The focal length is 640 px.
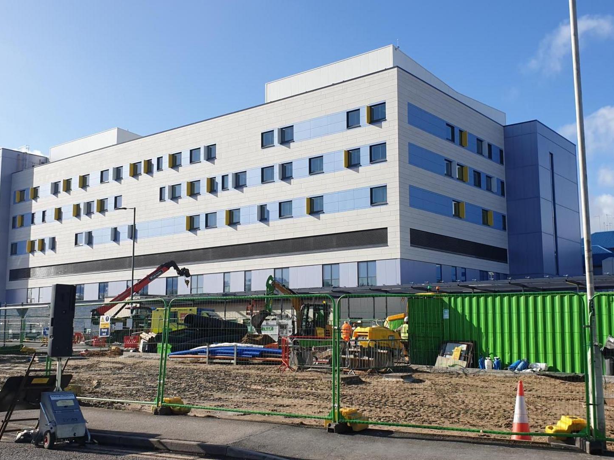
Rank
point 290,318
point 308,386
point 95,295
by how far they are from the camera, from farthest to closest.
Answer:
point 95,295 > point 290,318 > point 308,386

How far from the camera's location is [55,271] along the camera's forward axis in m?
64.7

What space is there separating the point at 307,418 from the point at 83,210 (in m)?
57.5

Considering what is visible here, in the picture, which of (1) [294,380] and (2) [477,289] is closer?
(1) [294,380]

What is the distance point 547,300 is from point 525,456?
14.0 meters

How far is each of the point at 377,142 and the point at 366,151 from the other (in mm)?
1038

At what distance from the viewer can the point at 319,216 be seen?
46147 millimetres

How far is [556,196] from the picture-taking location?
177ft

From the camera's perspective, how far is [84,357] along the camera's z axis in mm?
21262

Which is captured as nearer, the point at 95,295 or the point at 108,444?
the point at 108,444

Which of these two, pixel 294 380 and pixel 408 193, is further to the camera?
pixel 408 193

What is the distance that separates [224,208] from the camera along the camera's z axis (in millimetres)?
52178

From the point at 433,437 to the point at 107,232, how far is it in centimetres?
5527

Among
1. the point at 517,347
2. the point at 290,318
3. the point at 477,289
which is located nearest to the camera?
the point at 517,347

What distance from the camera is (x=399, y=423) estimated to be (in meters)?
10.4

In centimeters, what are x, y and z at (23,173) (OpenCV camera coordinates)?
(-3124, -618, 7096)

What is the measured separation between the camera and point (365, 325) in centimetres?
3426

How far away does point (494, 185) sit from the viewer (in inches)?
2073

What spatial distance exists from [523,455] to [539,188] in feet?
152

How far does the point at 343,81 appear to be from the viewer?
160ft

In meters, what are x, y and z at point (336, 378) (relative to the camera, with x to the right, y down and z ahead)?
(0.49, 2.46, 10.56)

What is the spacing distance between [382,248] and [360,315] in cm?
479

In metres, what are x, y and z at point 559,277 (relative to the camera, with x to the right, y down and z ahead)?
(15.64, 2.97, 39.19)
